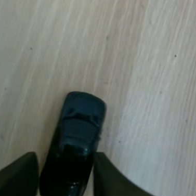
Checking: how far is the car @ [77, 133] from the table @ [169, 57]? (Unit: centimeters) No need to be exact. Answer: 9
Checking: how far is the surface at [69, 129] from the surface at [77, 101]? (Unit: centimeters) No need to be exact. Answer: 2
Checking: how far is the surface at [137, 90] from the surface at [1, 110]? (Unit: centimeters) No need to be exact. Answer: 9
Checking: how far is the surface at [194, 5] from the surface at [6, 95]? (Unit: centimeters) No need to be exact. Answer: 15
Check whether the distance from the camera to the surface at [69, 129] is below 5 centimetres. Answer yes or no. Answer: no
